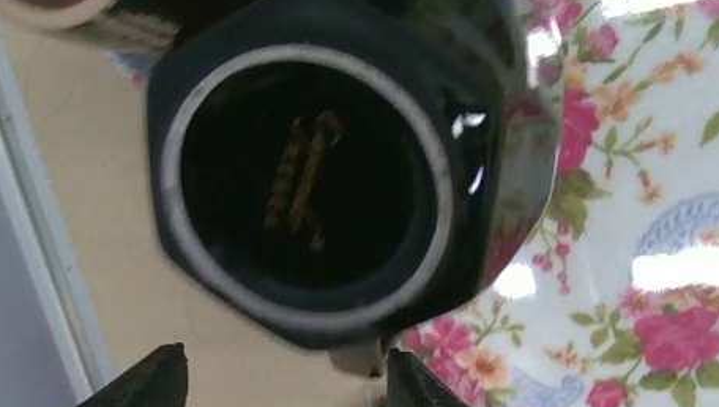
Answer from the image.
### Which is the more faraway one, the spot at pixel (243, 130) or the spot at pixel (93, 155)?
spot at pixel (93, 155)

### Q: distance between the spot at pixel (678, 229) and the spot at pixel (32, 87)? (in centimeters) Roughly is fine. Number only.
22

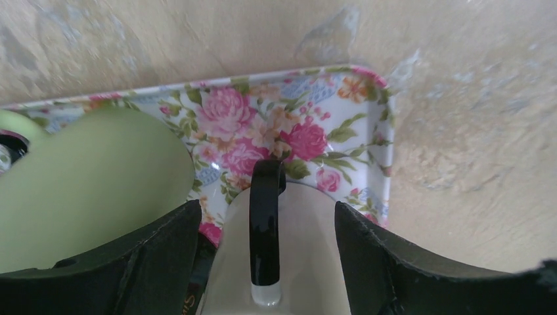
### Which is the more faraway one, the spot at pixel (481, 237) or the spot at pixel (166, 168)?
spot at pixel (481, 237)

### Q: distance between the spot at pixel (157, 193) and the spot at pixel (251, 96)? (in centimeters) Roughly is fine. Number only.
7

